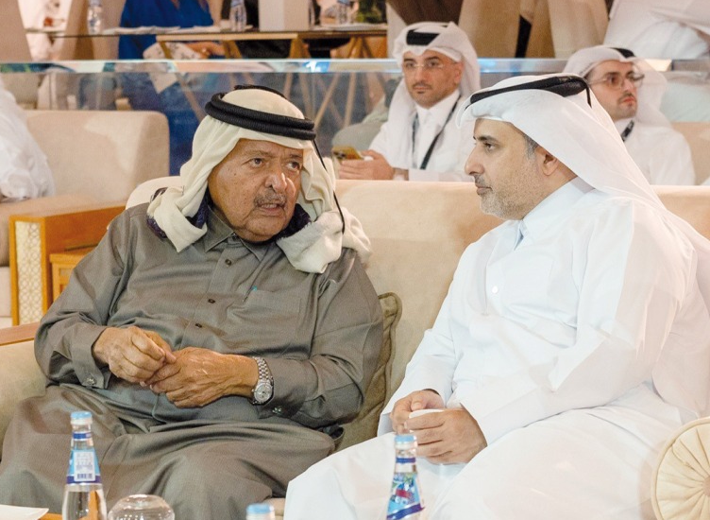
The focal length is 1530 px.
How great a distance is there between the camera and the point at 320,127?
6.11 meters

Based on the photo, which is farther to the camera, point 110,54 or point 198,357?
point 110,54

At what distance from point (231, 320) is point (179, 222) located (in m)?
0.26

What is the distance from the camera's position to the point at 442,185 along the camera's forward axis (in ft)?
12.8

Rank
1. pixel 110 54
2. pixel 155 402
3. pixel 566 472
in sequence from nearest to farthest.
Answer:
pixel 566 472 → pixel 155 402 → pixel 110 54

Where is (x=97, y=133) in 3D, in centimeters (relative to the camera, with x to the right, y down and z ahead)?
(-102, -50, 606)

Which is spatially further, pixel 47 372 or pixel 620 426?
pixel 47 372

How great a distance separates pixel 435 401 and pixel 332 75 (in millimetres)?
3050

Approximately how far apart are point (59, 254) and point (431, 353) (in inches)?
88.4

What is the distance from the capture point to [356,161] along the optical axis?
577 centimetres

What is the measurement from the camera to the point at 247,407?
3378mm

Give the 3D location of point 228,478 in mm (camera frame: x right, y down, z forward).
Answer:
(-260, 447, 3140)

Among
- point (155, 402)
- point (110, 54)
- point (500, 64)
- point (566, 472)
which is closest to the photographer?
point (566, 472)

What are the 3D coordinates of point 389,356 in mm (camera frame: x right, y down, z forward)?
(83, 233, 3697)

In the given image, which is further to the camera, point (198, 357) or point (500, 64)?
point (500, 64)

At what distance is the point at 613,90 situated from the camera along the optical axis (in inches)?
216

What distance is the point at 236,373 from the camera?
329 cm

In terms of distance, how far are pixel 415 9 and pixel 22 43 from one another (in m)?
2.43

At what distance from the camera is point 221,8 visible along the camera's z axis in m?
10.8

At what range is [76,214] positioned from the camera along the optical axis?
17.5 ft

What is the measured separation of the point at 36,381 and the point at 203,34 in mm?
4524

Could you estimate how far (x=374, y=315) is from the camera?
11.4 ft

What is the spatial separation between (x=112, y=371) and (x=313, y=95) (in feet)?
9.49
